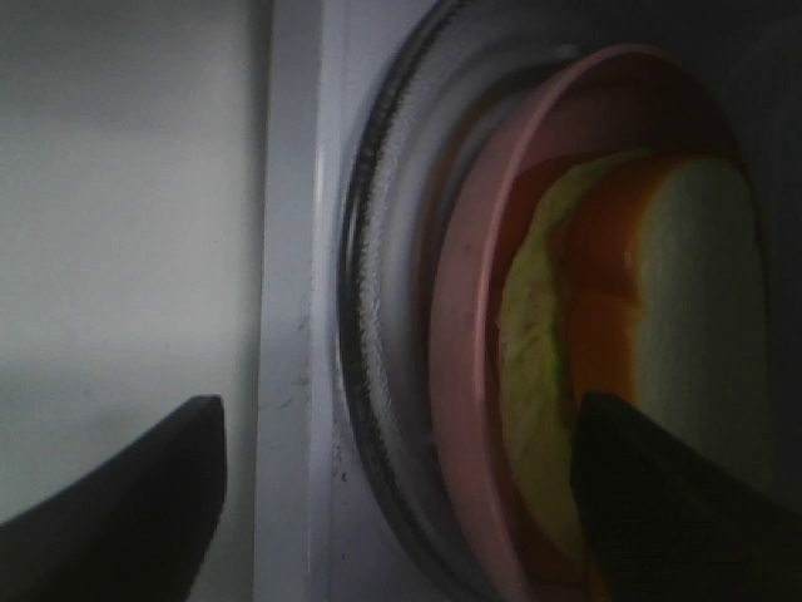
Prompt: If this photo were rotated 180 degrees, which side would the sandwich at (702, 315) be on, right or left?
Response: Left.

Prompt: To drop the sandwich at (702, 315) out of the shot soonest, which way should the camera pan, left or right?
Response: Left.

